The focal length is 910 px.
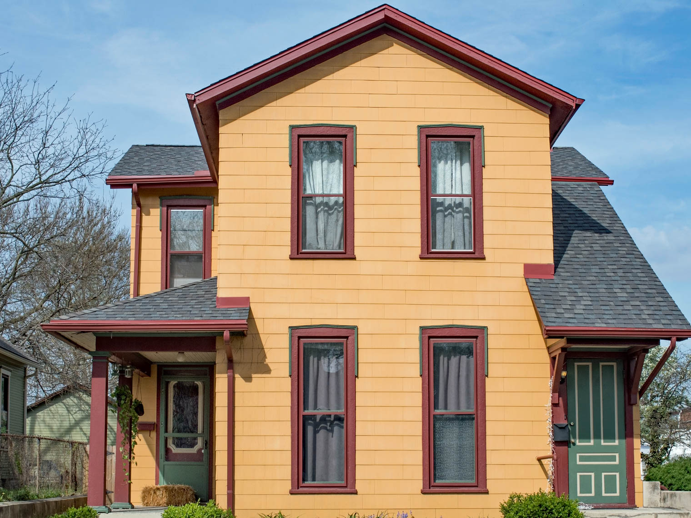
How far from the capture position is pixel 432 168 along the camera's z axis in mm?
13939

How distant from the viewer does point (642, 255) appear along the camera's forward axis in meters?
14.5

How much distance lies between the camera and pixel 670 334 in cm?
1257

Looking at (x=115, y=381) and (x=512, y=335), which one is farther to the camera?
(x=115, y=381)

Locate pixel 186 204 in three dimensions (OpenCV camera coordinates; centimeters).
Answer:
(-301, -103, 1753)

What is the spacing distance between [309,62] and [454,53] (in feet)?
7.33

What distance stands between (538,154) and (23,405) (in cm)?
1912

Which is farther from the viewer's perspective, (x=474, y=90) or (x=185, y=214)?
(x=185, y=214)

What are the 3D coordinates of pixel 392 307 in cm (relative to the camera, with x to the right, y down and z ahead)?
(69, 71, 1347)

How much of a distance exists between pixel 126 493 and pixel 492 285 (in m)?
6.99

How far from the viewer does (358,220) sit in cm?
1369

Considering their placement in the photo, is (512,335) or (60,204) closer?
(512,335)

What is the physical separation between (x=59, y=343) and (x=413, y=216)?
87.9 feet

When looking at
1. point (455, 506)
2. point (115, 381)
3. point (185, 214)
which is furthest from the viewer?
point (115, 381)

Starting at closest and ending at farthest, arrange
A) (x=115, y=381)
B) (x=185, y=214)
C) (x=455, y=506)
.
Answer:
(x=455, y=506) → (x=185, y=214) → (x=115, y=381)

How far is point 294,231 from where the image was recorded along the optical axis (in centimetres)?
1362

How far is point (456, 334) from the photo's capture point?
1339 cm

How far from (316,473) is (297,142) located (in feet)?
16.1

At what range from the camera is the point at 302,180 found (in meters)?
13.8

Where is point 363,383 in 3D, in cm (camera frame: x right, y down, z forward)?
(27, 181, 1329)

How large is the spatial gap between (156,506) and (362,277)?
208 inches

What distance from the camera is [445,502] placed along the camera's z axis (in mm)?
13004

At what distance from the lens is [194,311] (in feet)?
43.8
